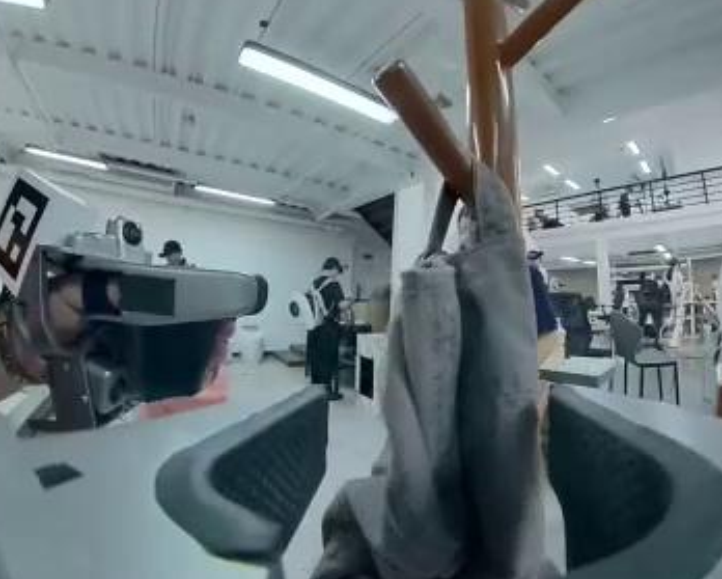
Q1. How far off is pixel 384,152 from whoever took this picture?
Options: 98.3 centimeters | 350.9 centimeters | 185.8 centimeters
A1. 350.9 centimeters

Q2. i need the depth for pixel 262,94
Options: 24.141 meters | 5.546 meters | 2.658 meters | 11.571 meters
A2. 2.658 meters

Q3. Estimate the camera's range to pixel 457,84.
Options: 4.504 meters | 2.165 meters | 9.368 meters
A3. 2.165 meters

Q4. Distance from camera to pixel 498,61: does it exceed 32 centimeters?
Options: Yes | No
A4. No

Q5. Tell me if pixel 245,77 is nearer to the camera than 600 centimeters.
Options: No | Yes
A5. Yes

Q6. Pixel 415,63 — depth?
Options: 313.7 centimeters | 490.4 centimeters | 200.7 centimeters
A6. 200.7 centimeters

